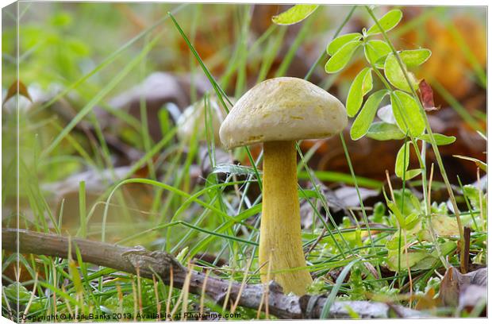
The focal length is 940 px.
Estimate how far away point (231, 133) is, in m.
0.36
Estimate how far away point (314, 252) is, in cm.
45.9
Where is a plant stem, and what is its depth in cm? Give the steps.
Location: (428, 129)
Edge pixels: (366, 5), (461, 263)
Span in the image = sqrt((461 - 366)**2 + (263 - 5)**2) = 275 px
Actual span ~ 10.9 cm
Distance from the camera = focal length * actual span / span in the image = 940 * 10.9 / 275 = 37.3 cm
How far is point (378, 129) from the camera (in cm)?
41.5
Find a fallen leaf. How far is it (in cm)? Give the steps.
Location: (460, 285)
Edge pixels: (440, 295), (486, 270)
Span in the image = sqrt((486 - 440)**2 + (295 - 270)**2) = 52 px
Actual span ~ 2.1 cm
Distance from the camera = focal length * actual span / span in the image = 940 * 2.1 / 52 = 38.0 cm
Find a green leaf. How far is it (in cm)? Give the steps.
Location: (367, 114)
Edge pixels: (352, 139), (382, 90)
Span in the image = sqrt((382 - 352)**2 + (139 - 90)**2) = 57 px
Actual span ~ 2.4 cm
Distance from the camera = focal length * actual span / span in the image = 940 * 2.4 / 57 = 39.6 cm
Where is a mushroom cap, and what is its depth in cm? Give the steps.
Location: (282, 113)
Edge pixels: (222, 123), (343, 106)
Span in the image = sqrt((343 - 222)**2 + (123 - 106)**2) = 122 px
Actual span ~ 4.7 cm
Distance from the camera = focal length * actual span / span in the image = 940 * 4.7 / 122 = 36.2 cm
